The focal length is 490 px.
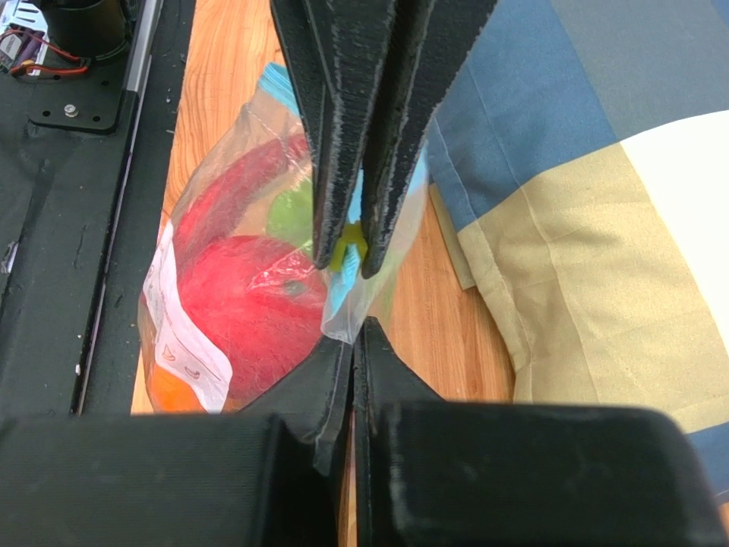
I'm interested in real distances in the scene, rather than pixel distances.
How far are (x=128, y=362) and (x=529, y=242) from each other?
318 millimetres

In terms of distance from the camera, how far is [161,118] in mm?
450

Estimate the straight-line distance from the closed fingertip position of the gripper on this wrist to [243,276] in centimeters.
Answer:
3.9

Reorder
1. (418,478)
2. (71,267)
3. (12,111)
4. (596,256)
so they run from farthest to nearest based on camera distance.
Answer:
(12,111) → (71,267) → (596,256) → (418,478)

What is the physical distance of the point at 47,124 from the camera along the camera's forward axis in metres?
0.41

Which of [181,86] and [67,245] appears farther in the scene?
[181,86]

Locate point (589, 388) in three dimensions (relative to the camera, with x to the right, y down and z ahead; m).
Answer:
(0.150, 0.076, 0.328)

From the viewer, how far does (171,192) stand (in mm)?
415

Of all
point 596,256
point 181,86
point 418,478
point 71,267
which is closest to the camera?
point 418,478

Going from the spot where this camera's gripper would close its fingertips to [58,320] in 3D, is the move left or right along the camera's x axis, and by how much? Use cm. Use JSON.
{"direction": "left", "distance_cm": 22.4}

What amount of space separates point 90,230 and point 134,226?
33 millimetres

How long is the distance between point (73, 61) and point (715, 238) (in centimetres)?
53.2

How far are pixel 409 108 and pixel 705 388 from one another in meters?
0.31

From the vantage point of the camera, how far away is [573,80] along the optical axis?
0.36 m

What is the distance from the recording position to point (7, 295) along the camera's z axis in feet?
1.16

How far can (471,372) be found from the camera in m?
0.41

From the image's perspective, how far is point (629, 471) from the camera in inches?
1.26

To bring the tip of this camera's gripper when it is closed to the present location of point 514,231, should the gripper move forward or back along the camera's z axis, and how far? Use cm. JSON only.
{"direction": "forward", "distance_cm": 23.4}

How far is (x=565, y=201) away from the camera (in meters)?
0.35

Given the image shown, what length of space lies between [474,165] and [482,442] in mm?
393

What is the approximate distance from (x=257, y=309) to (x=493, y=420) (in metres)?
0.13

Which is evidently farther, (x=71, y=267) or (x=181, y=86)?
(x=181, y=86)

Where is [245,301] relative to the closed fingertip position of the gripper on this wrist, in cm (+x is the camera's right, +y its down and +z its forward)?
(-3.4, -0.8, 0.6)

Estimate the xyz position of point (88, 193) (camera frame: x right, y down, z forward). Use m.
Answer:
(-0.230, -0.067, 0.399)

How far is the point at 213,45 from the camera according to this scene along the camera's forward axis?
1.593 ft

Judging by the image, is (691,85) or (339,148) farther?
(691,85)

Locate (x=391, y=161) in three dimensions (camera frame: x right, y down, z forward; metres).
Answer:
(0.006, -0.024, 0.103)
